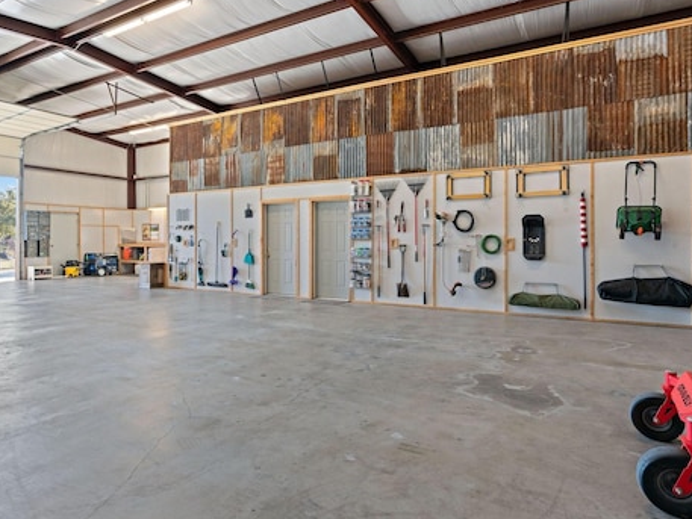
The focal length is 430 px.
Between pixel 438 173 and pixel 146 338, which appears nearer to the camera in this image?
pixel 146 338

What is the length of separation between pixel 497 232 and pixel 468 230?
48 centimetres

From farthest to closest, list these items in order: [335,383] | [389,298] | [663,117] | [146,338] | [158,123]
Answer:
[158,123], [389,298], [663,117], [146,338], [335,383]

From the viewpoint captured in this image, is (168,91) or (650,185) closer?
(650,185)

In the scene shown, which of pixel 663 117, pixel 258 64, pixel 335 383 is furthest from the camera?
pixel 258 64

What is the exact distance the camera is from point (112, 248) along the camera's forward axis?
1714 centimetres

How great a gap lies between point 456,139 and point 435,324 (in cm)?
352

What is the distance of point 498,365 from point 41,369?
4.36 metres

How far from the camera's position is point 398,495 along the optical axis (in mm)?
2076

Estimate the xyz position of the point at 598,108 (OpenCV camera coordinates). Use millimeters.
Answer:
(3980, -2410, 6978)

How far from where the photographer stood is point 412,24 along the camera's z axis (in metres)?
8.64

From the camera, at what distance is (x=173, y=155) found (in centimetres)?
1146

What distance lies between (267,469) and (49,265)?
52.5ft

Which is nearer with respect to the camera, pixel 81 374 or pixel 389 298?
pixel 81 374

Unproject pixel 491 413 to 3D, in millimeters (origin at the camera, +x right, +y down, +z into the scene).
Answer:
(997, 1062, 3111)

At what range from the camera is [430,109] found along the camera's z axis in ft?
26.8

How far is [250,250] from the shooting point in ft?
33.5

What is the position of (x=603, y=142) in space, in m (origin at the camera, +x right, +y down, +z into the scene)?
(4.03, -1.85, 6.96)

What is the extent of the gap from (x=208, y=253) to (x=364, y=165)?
4.76 m

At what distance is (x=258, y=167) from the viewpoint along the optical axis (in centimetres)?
1009

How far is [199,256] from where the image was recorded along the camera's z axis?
1098 centimetres

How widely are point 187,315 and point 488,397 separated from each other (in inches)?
205

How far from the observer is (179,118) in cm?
1423
